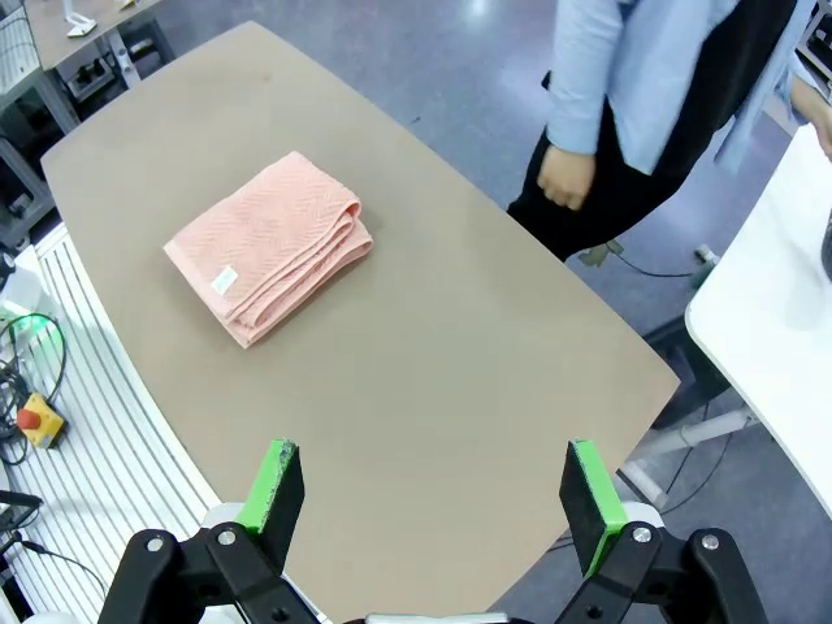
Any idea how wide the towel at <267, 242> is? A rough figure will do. 257 mm.
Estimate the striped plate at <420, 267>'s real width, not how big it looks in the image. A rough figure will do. Striped plate not found.
